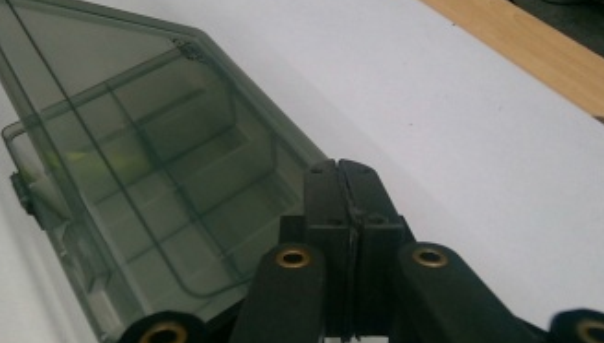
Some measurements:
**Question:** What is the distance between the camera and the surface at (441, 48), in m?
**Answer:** 0.335 metres

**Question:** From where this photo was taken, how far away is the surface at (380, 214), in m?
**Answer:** 0.082 metres

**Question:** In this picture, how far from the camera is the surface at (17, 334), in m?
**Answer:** 0.211 metres

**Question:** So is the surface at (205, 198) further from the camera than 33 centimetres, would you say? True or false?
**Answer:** false

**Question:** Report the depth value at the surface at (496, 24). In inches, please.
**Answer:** 15.1 inches

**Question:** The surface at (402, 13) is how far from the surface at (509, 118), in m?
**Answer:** 0.137 metres

